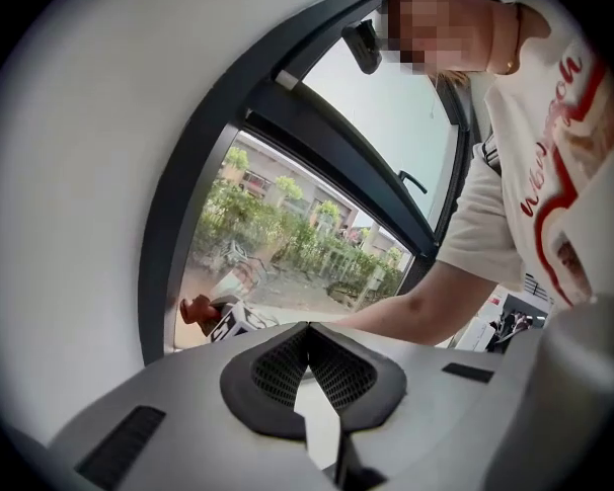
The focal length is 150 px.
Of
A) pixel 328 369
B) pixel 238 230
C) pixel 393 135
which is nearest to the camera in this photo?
pixel 328 369

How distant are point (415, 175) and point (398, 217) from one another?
24.6cm

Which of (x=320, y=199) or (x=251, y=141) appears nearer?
(x=251, y=141)

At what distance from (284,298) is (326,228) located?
0.244 meters

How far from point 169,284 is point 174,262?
0.041 m

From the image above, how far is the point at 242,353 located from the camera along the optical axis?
0.209ft

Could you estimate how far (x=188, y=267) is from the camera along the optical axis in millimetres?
292

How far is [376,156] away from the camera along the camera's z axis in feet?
0.958

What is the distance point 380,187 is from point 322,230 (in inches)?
7.45

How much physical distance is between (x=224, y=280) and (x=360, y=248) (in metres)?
0.431

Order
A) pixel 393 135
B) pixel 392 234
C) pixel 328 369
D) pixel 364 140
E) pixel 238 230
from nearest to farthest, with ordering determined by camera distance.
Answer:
1. pixel 328 369
2. pixel 364 140
3. pixel 238 230
4. pixel 393 135
5. pixel 392 234

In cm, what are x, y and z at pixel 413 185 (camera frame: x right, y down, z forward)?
(40.7, -22.7, 49.3)

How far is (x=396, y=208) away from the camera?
0.398 meters

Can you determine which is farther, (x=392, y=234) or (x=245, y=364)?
(x=392, y=234)

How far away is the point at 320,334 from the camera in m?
0.091

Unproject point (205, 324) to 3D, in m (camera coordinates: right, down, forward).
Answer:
(-0.200, 0.157, 0.250)

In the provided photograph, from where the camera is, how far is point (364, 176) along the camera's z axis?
31.3cm

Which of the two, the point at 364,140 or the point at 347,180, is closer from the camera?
the point at 364,140

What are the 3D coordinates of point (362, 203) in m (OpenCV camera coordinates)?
(0.156, -0.118, 0.412)

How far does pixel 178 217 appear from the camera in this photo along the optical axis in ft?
0.483

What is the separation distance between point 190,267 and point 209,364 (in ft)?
1.068

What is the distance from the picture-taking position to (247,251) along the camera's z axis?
354mm

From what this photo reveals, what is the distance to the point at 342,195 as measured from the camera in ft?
1.347
